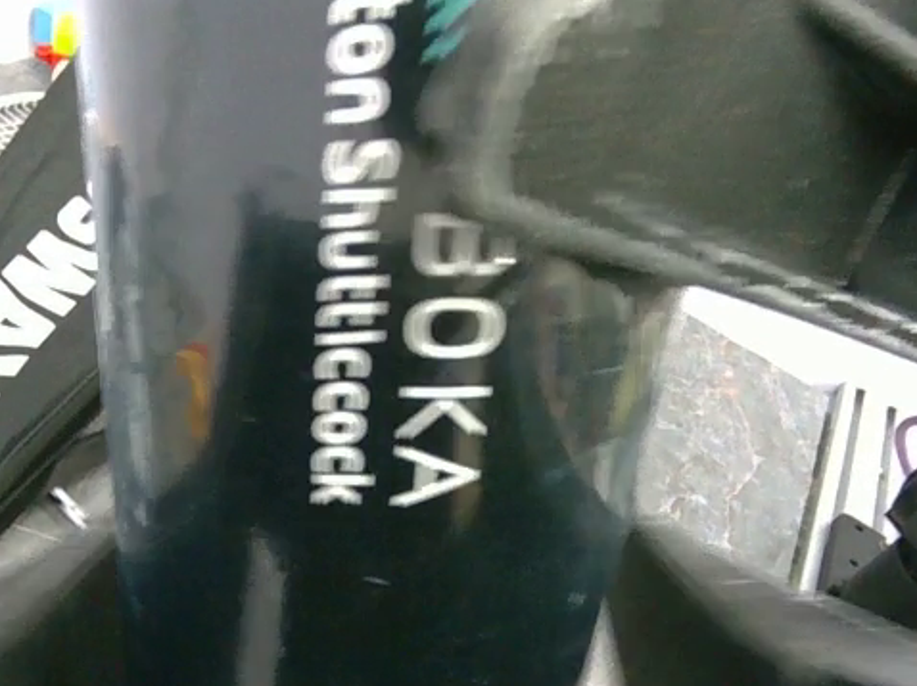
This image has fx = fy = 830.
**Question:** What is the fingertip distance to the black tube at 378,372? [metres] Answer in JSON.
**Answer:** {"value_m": 0.08}

